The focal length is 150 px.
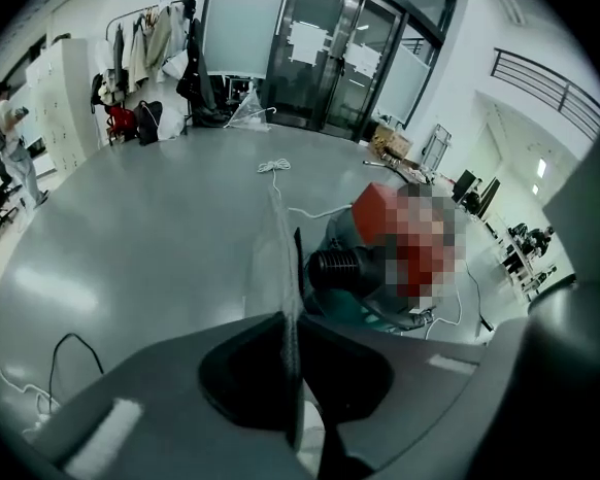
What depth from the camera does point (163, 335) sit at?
329mm

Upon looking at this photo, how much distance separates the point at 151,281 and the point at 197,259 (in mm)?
198

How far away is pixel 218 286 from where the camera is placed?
480 millimetres

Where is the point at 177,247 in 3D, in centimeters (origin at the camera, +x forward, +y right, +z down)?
(52.3, -49.3, 3.3)

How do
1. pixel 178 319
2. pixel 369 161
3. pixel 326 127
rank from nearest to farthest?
pixel 178 319 → pixel 369 161 → pixel 326 127

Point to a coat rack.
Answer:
(148,50)

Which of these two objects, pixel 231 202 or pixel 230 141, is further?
pixel 230 141

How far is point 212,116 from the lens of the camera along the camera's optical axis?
4.499 feet

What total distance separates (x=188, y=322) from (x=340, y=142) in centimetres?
270.2

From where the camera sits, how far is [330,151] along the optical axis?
1673 millimetres

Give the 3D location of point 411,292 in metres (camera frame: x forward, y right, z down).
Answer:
(0.195, 0.163, 0.075)

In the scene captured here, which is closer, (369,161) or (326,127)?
(369,161)

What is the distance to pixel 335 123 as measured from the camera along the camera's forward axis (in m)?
2.194

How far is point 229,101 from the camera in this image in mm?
1757

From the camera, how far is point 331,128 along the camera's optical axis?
7.349 ft

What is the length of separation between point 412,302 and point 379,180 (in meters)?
1.662

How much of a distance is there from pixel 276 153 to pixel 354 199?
2.566 ft

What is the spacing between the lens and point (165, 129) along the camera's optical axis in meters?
1.024
